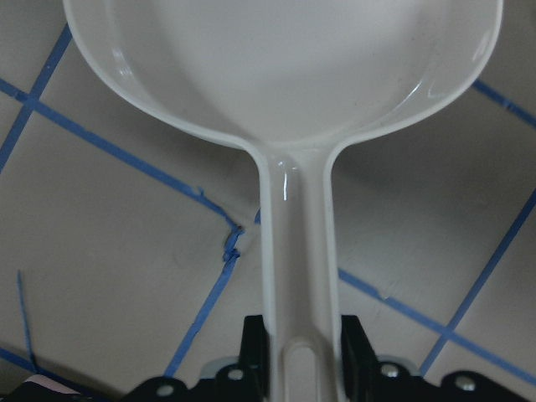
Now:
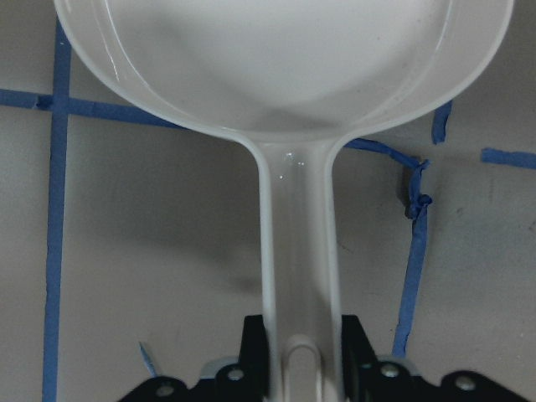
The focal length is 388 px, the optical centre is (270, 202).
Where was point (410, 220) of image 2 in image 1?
[223, 262]
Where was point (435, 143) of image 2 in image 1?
[255, 222]
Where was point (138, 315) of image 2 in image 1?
[25, 253]
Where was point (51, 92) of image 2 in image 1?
[28, 92]
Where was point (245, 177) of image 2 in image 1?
[131, 195]
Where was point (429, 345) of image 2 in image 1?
[206, 343]
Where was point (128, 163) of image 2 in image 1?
[59, 156]
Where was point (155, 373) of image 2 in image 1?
[21, 295]
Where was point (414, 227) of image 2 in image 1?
[224, 267]
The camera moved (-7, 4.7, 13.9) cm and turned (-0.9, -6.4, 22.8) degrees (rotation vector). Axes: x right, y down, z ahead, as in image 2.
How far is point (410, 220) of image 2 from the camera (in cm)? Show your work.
Same point in image 1: (223, 262)
Lens distortion: small
Corrected for the turn = (223, 262) rotated by (0.9, 6.4, -22.8) degrees = (291, 261)
Disparity in x = 291 - 410 = -119 px
Pixels from centre = 291 - 270 = 21 px
Depth = (focal length * move right - pixels from centre * move ahead) / disparity = (388 * (-7) - 21 * 13.9) / (-119) = (-2716 - 291.9) / (-119) = -3007.9 / (-119) = 25.3 cm
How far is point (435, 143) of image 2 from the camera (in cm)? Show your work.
Same point in image 1: (255, 222)
Lens distortion: small
Corrected for the turn = (255, 222) rotated by (0.9, 6.4, -22.8) degrees = (305, 212)
Disparity in x = 305 - 435 = -130 px
Pixels from centre = 305 - 270 = 35 px
Depth = (focal length * move right - pixels from centre * move ahead) / disparity = (388 * (-7) - 35 * 13.9) / (-130) = (-2716 - 486.5) / (-130) = -3202.5 / (-130) = 24.6 cm
